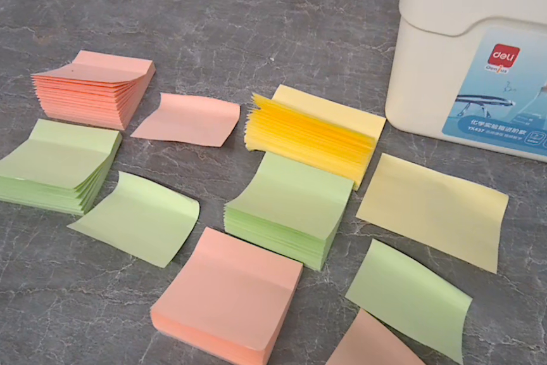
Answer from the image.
Quick check: is the green page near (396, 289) less than 3.4 in wide?
A: Yes
B: No
Answer:
A
With the gripper camera fixed, should the green page be shifted right or left to centre it horizontally?
A: left
B: right
Answer:
A
